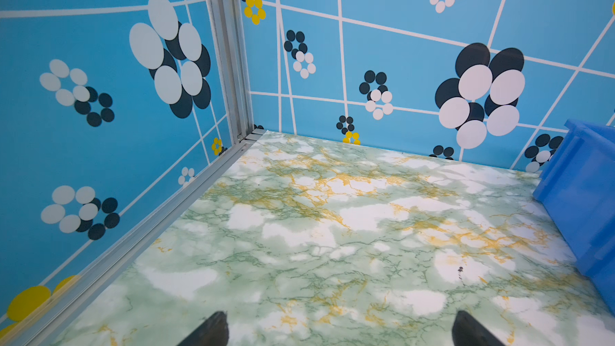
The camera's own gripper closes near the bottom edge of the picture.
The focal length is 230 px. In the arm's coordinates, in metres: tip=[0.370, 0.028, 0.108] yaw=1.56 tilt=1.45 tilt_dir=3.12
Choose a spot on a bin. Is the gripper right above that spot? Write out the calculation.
Bin: at (608, 213)
Where the gripper would land: below the image
Error right in the image ≈ 0.296 m
Error up in the image ≈ 0.135 m
Image right, in the arm's axes = (cos(yaw), sin(yaw)) = (cos(1.56), sin(1.56)) = (0.011, 1.000)
Image up, in the arm's axes = (-sin(yaw), cos(yaw)) = (-1.000, 0.011)
Move = error right × image right + error up × image up = 0.296 × (0.011, 1.000) + 0.135 × (-1.000, 0.011) = (-0.132, 0.297) m
Goal = tip + move = (0.370, 0.028) + (-0.132, 0.297) = (0.238, 0.325) m
Distance to move = √((-0.132)² + 0.297²) = 0.325 m
Lined up (within 0.02 m)? 0.325 ≥ 0.02, so no
